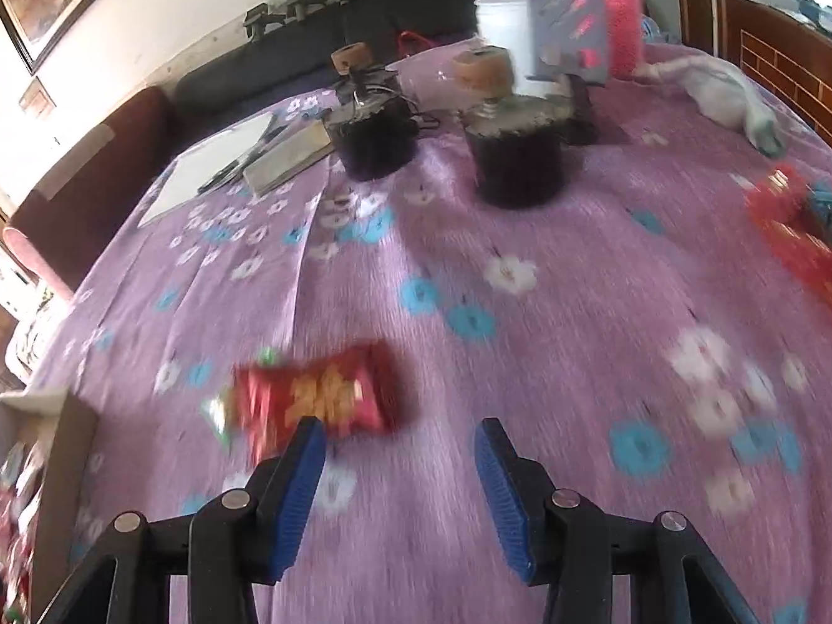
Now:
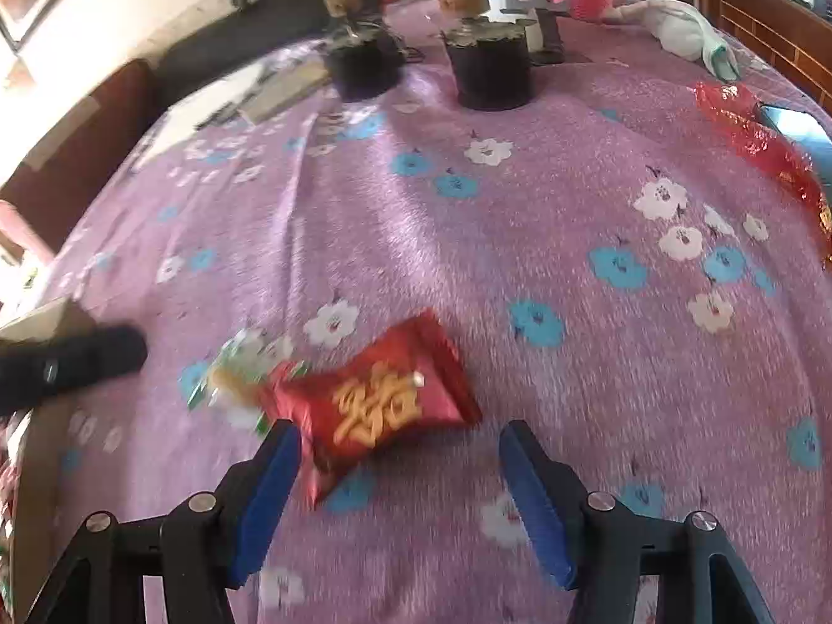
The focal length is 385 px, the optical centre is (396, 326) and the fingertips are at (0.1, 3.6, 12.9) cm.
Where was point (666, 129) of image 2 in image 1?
[707, 236]
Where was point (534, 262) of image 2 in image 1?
[550, 438]
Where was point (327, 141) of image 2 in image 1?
[331, 239]
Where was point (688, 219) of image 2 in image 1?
[725, 383]
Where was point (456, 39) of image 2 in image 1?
[477, 124]
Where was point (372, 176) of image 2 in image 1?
[378, 300]
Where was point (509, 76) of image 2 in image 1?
[537, 170]
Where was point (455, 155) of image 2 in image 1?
[471, 276]
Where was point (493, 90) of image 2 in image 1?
[517, 185]
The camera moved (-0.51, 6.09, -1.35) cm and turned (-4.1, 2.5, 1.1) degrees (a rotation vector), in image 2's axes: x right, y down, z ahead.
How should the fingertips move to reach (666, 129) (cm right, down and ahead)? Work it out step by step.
In image 1: (707, 236)
Lens distortion: too large to triangulate
Depth ≈ 17.1 cm
Right of the camera ≈ 16.8 cm
Down from the camera ≈ -12.3 cm
From the fingertips = (right, down, depth) − fingertips = (16.8, -12.3, 17.1) − (0.1, 3.6, 12.9) = (16.7, -15.9, 4.2) cm
Between the fingers? no
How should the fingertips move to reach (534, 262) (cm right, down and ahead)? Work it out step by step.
In image 1: (550, 438)
Lens distortion: too large to triangulate
Depth ≈ 15.7 cm
Right of the camera ≈ 6.0 cm
Down from the camera ≈ -2.8 cm
From the fingertips = (right, down, depth) − fingertips = (6.0, -2.8, 15.7) − (0.1, 3.6, 12.9) = (5.9, -6.4, 2.8) cm
Between the fingers? no
